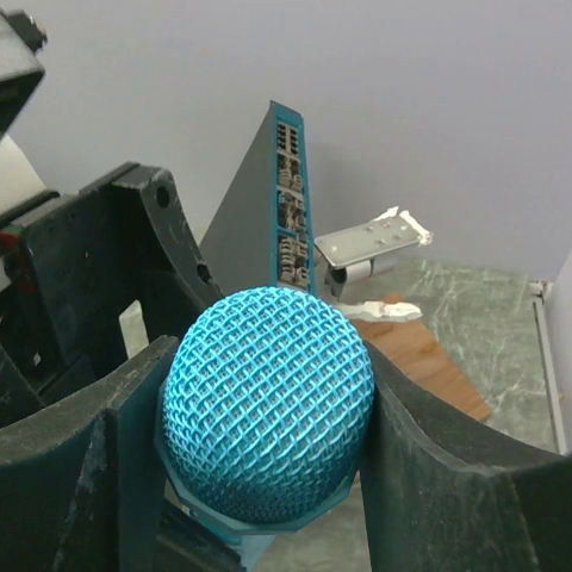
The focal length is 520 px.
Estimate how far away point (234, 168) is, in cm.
79.5
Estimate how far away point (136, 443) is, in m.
0.105
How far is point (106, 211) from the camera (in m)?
0.174
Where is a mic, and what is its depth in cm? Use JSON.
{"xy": [266, 393], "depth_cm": 9.9}
